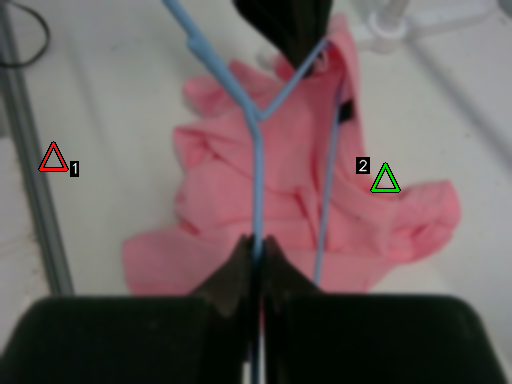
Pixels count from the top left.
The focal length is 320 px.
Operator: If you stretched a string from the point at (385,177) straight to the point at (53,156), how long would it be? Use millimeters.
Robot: 383 millimeters
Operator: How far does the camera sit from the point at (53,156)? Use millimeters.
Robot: 355 millimeters.
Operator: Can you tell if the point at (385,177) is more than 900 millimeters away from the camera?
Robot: Nope
